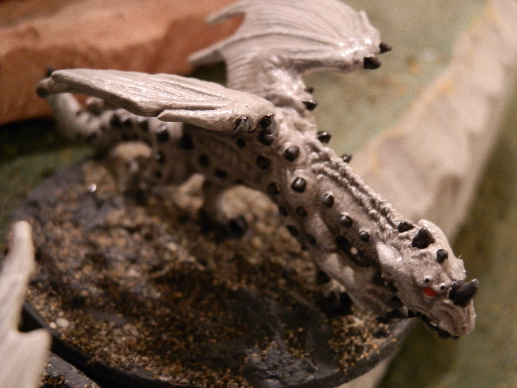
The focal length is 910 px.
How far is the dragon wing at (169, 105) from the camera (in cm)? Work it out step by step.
Edge pixels: (52, 73), (274, 114)
Physical span: about 3.3 cm
Span in the image = sqrt((274 - 52)^2 + (114 - 73)^2) = 226 px
Depth = focal length * physical span / span in the image = 910 * 3.3 / 226 = 13.3 cm
